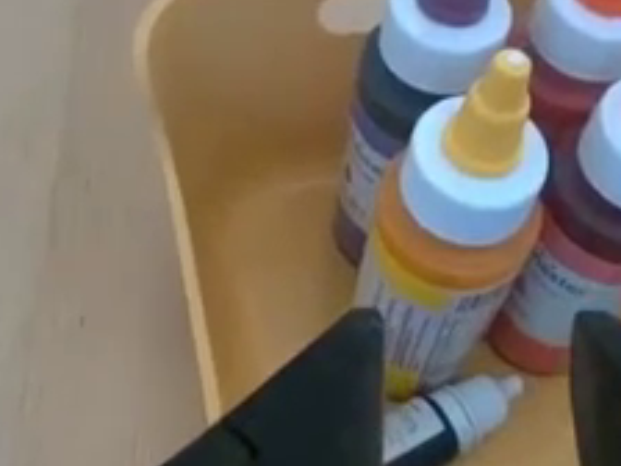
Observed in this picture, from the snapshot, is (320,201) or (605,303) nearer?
(605,303)

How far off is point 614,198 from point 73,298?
14.7cm

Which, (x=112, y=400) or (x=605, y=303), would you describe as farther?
(x=112, y=400)

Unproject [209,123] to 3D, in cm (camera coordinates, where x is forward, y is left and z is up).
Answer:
(23.9, 2.6, 2.9)

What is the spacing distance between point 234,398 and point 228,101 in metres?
0.078

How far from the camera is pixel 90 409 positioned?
23.4 centimetres

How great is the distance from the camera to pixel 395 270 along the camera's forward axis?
189mm

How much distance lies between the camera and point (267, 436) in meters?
0.074

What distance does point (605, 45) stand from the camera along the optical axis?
7.27 inches

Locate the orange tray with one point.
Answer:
(162, 23)

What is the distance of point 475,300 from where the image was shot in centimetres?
18.9

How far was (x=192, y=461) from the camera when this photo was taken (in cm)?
7.0

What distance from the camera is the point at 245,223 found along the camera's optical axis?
0.863ft

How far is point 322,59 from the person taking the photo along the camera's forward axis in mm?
240

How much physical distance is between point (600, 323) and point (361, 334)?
0.027 metres

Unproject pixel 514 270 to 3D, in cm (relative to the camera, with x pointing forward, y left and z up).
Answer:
(18.5, -4.3, -0.8)

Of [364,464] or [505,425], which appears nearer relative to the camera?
[364,464]

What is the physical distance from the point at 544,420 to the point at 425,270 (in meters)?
0.082
